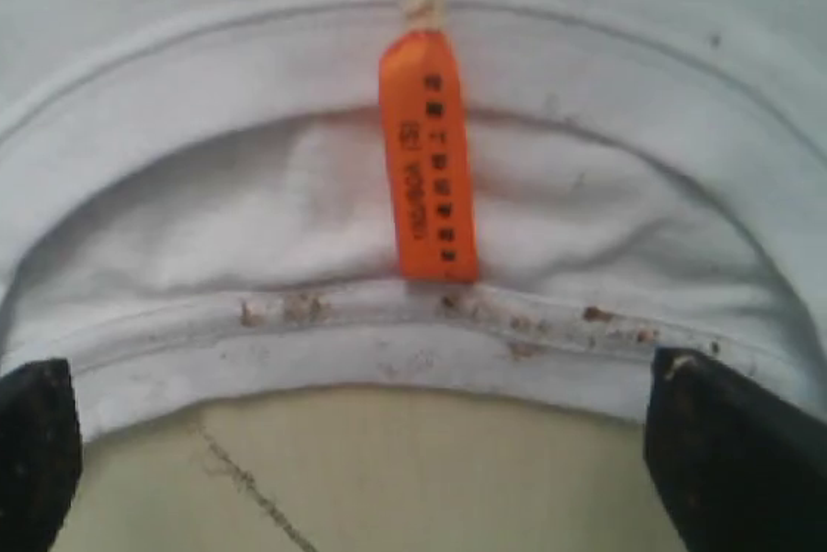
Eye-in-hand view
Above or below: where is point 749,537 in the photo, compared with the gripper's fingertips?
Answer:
In the photo, point 749,537 is below the gripper's fingertips.
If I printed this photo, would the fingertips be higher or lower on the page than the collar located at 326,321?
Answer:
The fingertips are lower in the photo.
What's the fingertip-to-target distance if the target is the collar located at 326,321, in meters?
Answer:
I estimate 0.026 meters.
